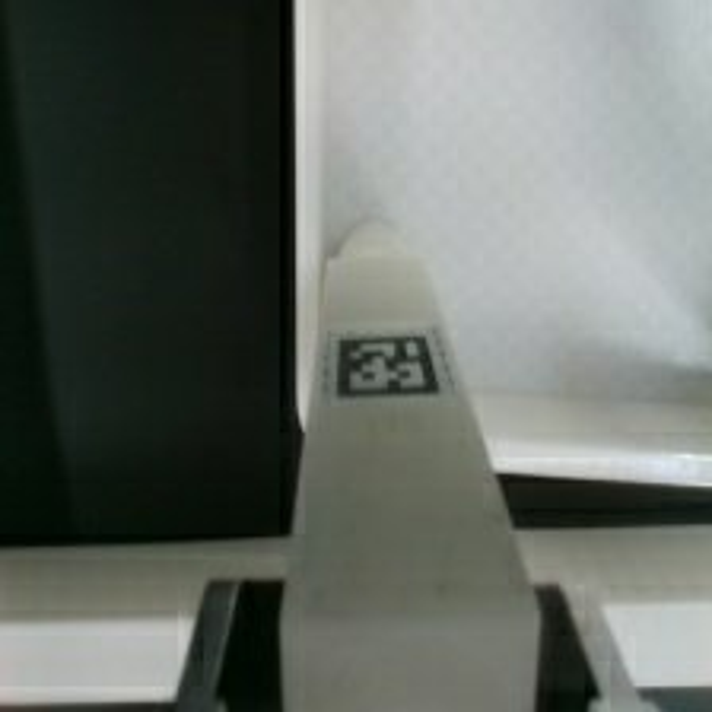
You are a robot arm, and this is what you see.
Question: If you measured straight from the point at x=150, y=338 to the point at x=402, y=61 with a ruler, what would you get? Report lengths in mm. Digits only.
Answer: 110

Question: Say the depth of the point at x=201, y=363. Report lengths in mm. Digits only.
Answer: 193

Question: Is the camera more than 80 mm away from the point at x=116, y=74? Return a boolean.
Answer: True

